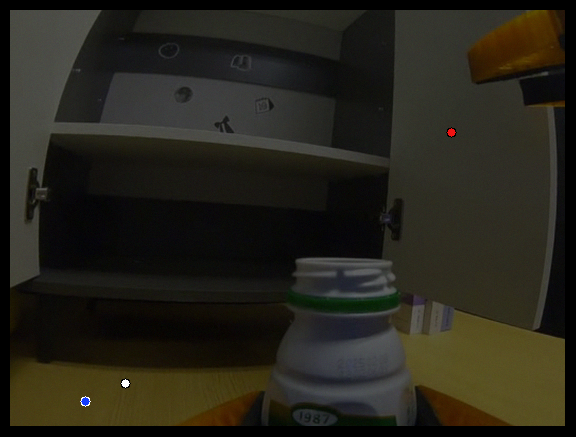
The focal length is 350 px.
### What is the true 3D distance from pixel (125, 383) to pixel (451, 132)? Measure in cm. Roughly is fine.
53

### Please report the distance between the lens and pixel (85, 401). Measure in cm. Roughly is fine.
28

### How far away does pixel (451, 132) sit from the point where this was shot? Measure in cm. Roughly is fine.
36

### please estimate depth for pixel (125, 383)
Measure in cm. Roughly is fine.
34

